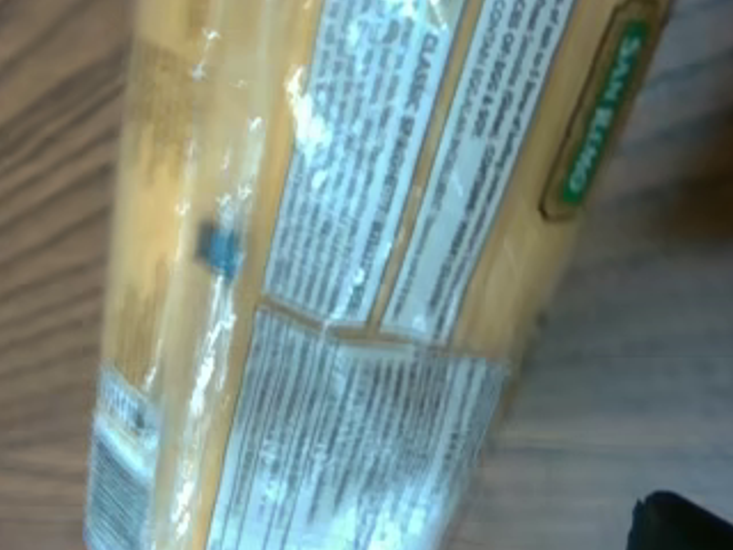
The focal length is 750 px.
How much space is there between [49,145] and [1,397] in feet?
0.286

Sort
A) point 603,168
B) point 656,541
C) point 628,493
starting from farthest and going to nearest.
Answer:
point 628,493 → point 603,168 → point 656,541

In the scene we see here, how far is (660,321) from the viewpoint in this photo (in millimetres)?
136

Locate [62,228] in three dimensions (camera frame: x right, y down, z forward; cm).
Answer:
(-7.9, -1.2, 18.5)

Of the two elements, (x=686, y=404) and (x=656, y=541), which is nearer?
(x=656, y=541)

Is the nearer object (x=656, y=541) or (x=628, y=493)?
(x=656, y=541)

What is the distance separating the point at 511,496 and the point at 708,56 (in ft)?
0.302

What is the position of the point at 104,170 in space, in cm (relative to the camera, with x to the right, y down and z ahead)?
(-6.3, -2.5, 17.3)

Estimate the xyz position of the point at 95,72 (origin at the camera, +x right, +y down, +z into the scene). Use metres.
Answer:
(-0.063, -0.047, 0.165)

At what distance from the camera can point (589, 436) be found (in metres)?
0.148

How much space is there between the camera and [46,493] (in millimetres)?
224

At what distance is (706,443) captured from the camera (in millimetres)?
140

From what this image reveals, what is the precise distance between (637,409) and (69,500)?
16.7cm

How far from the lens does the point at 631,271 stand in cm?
13.5

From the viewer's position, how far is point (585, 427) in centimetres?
14.8

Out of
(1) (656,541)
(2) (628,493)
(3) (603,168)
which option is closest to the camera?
(1) (656,541)

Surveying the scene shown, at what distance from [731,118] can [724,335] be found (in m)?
0.037

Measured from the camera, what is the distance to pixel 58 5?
0.164m

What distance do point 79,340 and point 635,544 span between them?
0.149m

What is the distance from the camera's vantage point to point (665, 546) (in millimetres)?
90

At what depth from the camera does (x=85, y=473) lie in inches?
8.39
